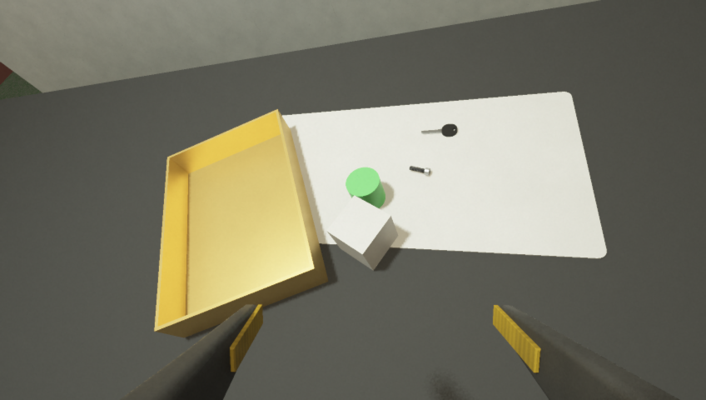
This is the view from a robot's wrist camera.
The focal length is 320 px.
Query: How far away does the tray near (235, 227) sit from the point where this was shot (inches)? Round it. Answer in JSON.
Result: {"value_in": 17}
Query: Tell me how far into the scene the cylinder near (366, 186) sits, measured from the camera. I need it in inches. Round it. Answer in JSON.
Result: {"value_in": 14}
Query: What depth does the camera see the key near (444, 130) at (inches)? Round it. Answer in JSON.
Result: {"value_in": 16}
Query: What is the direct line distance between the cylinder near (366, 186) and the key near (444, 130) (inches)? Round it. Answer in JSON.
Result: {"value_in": 5}
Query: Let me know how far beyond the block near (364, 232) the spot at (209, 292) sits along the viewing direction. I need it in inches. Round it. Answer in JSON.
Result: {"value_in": 3}
